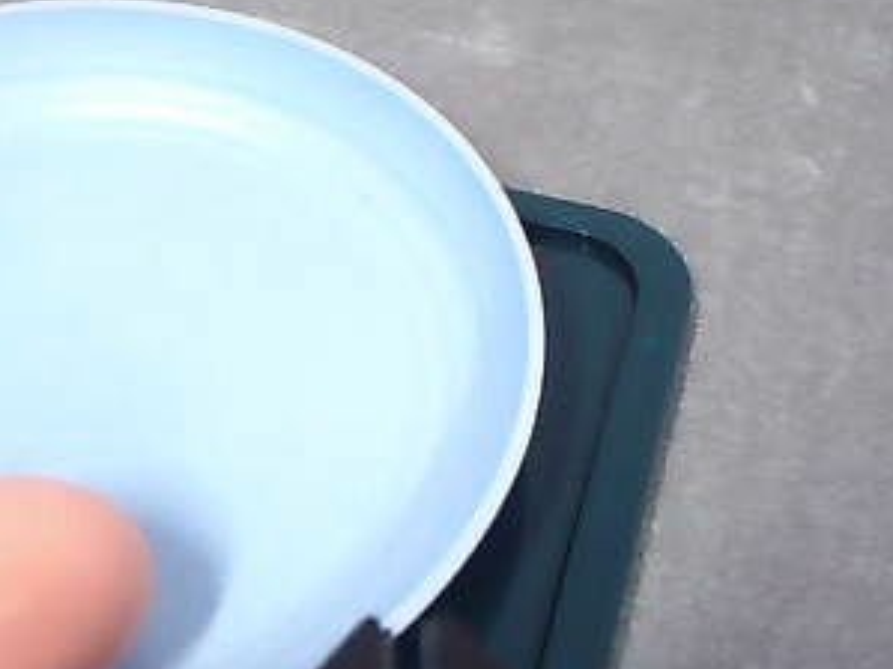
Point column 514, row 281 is 2.8 cm above the table.
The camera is 23.7 cm above the table.
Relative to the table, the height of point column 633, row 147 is 0.0 cm.
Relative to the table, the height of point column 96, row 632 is 3.4 cm.
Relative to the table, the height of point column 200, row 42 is 2.6 cm.
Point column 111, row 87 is 1.7 cm above the table.
